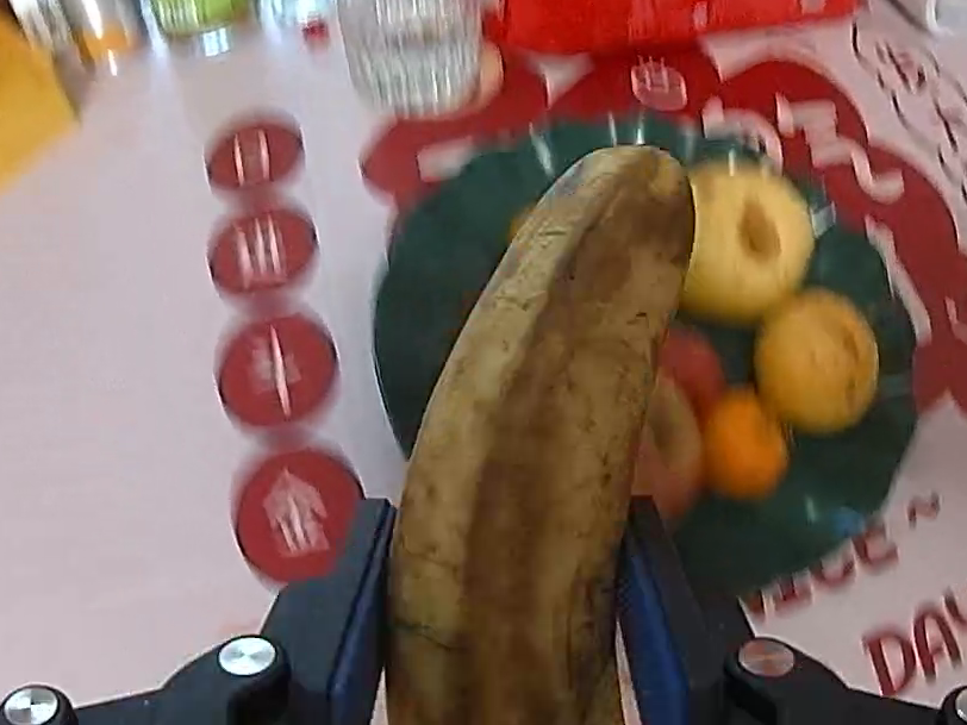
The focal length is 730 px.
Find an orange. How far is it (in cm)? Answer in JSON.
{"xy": [746, 444], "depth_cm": 26.2}
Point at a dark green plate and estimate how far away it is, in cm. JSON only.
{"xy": [448, 245], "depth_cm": 32.4}
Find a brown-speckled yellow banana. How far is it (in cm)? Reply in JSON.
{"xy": [500, 649], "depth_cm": 9.1}
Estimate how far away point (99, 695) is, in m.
0.237
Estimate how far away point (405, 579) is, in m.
0.098
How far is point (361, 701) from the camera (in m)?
0.083
